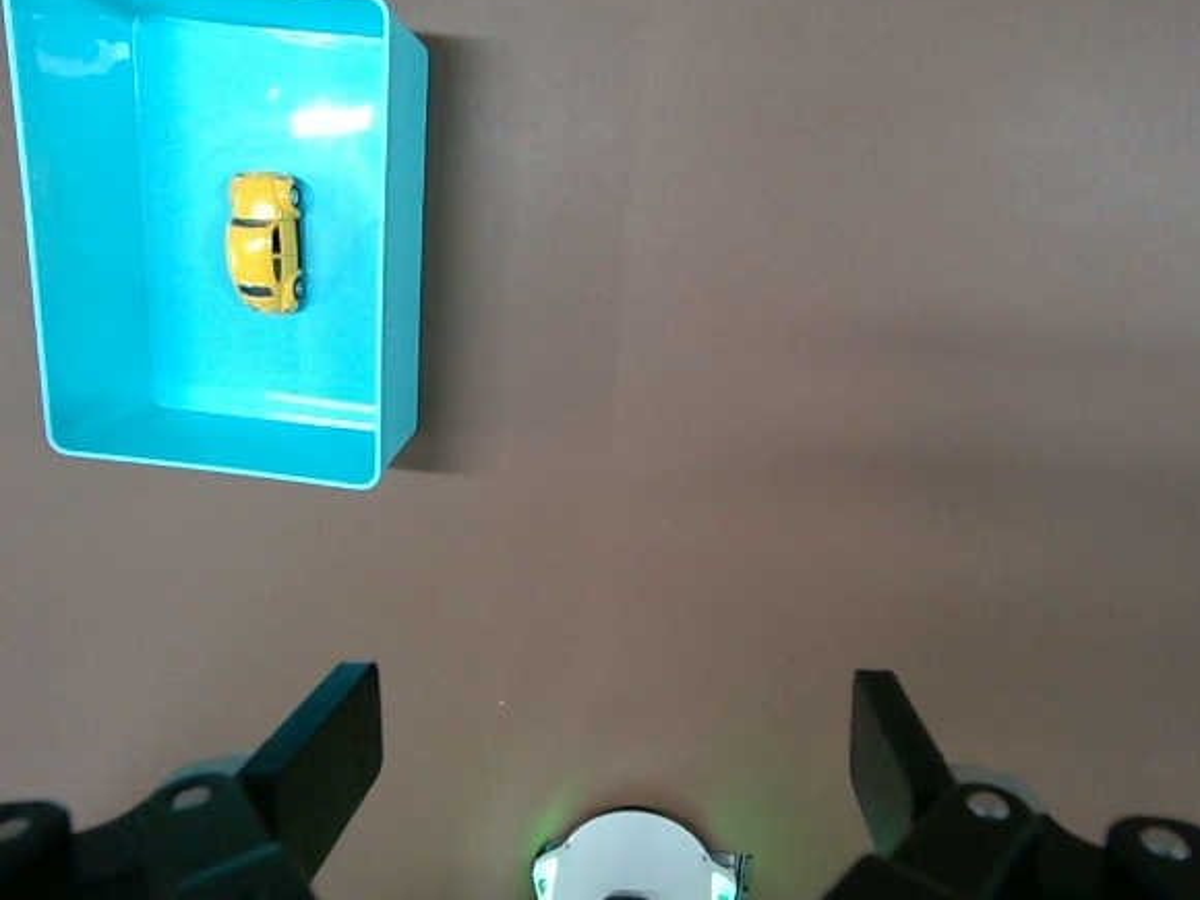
How far back from the lens is the turquoise bin?
A: 59.4 cm B: 38.4 cm C: 91.9 cm
A
How much distance separates the camera from the yellow beetle car?
A: 58.4 cm B: 29.0 cm
A
How long is the yellow beetle car, as best you can tell?
A: 20.3 cm B: 2.6 cm C: 10.2 cm D: 5.1 cm
C
